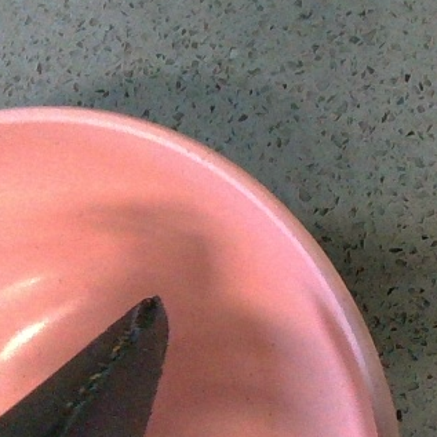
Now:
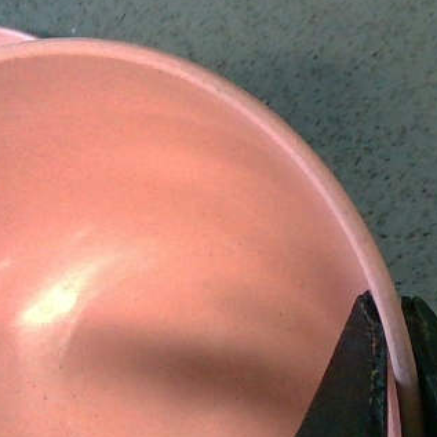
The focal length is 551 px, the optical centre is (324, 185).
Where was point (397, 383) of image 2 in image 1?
on the gripper
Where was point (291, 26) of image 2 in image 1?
out of view
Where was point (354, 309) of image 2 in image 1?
on the gripper
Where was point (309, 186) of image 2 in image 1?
moved
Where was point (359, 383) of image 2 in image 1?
on the gripper
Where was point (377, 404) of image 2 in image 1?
on the gripper
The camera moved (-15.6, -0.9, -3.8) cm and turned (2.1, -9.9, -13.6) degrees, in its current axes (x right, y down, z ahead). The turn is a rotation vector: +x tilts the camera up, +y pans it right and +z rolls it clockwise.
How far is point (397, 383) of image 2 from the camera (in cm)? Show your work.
Same point in image 1: it moves with the camera, so can't triangulate
Depth by eye ≈ 7.9 cm
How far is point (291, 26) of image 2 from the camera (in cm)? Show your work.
Same point in image 1: out of view, so can't triangulate
Depth by eye ≈ 27.0 cm
